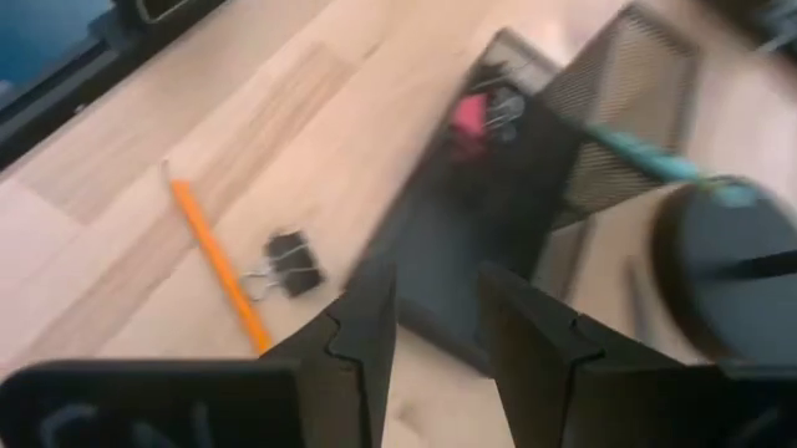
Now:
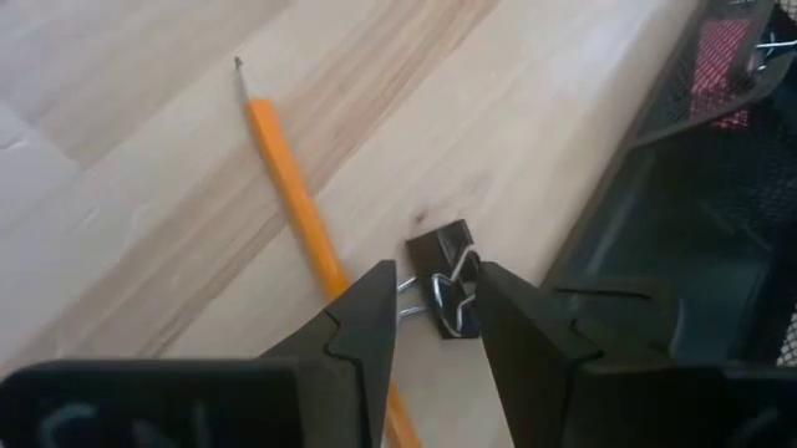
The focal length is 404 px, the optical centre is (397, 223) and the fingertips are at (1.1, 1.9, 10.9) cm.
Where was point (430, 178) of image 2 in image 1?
[282, 210]
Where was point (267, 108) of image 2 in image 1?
[183, 185]
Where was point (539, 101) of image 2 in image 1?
[352, 162]
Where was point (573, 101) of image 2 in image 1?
[374, 159]
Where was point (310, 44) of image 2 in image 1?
[207, 146]
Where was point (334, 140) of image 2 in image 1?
[224, 196]
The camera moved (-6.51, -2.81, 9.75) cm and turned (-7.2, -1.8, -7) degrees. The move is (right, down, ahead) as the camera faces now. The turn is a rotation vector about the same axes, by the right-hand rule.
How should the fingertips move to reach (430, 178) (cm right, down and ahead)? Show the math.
Same point in image 1: (282, 210)
Lens distortion: small
Corrected for the turn = (282, 210) rotated by (7.2, 1.8, 7) degrees = (300, 146)
Parallax in x = 300 - 430 = -130 px
Pixels from centre = 300 - 397 = -97 px
Depth = (focal length * move right - pixels from centre * move ahead) / parallax = (404 * (-6.51) - (-97) * 9.75) / (-130) = (-2630.04 - (-945.75)) / (-130) = -1684.29 / (-130) = 13.0 cm
Right of the camera = (x - centre x) * depth / focal length = (430 - 397) * 13.0 / 404 = 1.1 cm
Down from the camera = (y - centre y) * depth / focal length = (178 - 223) * 13.0 / 404 = -1.4 cm
Offset = (right, down, depth) - fingertips = (1.1, -1.4, 13.0) - (1.1, 1.9, 10.9) = (0.0, -3.3, 2.1) cm
Between the fingers? no
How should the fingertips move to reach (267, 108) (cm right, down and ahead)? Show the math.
Same point in image 1: (183, 185)
Lens distortion: small
Corrected for the turn = (183, 185) rotated by (7.2, 1.8, 7) degrees = (203, 109)
Parallax in x = 203 - 267 = -64 px
Pixels from centre = 203 - 397 = -194 px
Depth = (focal length * move right - pixels from centre * move ahead) / parallax = (404 * (-6.51) - (-194) * 9.75) / (-64) = (-2630.04 - (-1891.5)) / (-64) = -738.54 / (-64) = 11.5 cm
Right of the camera = (x - centre x) * depth / focal length = (267 - 397) * 11.5 / 404 = -3.7 cm
Down from the camera = (y - centre y) * depth / focal length = (108 - 223) * 11.5 / 404 = -3.3 cm
Offset = (right, down, depth) - fingertips = (-3.7, -3.3, 11.5) - (1.1, 1.9, 10.9) = (-4.8, -5.2, 0.6) cm
Between the fingers? no
